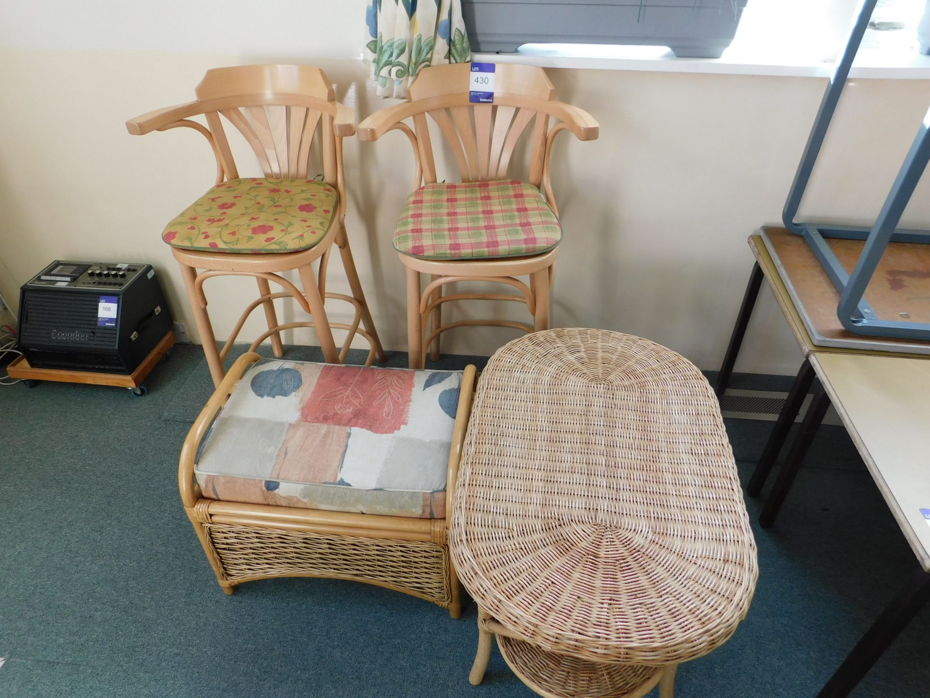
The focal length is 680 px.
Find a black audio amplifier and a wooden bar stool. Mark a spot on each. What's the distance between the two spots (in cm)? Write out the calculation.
Black audio amplifier: at (92, 316), depth ≈ 207.3 cm
Wooden bar stool: at (269, 202), depth ≈ 174.5 cm
Offset in the image plane ≈ 68.7 cm
Depth offset = 207.3 - 174.5 = 32.8 cm
Total distance = √(offset in the image plane² + depth offset²) = √(68.7² + 32.8²) = 76.1 cm
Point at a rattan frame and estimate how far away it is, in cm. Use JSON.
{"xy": [323, 531], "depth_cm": 142.1}
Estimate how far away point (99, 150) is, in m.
2.053
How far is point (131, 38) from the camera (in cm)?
184.3
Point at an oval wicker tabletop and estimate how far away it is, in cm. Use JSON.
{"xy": [602, 500], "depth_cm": 127.7}
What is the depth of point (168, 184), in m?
2.092
